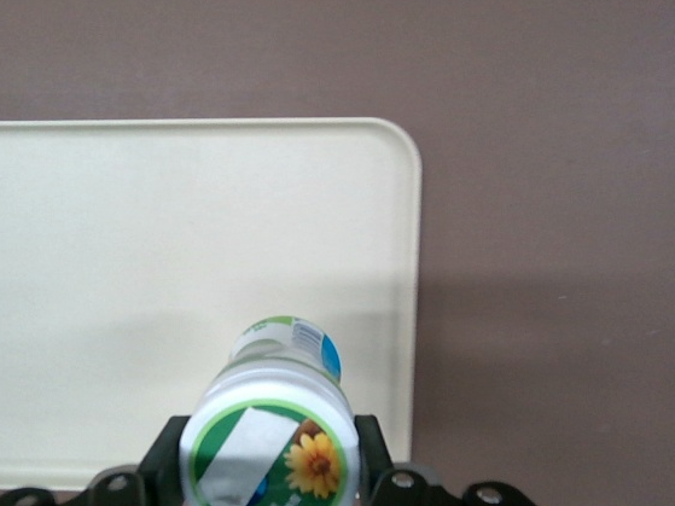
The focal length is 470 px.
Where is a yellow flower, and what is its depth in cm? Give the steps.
Pixel: (313, 459)
Edges: (309, 435), (315, 496)
Apparent size = √((315 - 309)² + (496 - 435)²) = 61 px
Real size ≈ 1.9 cm
Depth = focal length · real size / apparent size = 470 · 1.9 / 61 = 14.6 cm
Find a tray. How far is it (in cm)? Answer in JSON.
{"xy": [95, 259], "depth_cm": 33.0}
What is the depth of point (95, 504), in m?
0.098
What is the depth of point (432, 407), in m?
0.340
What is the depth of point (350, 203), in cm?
31.8
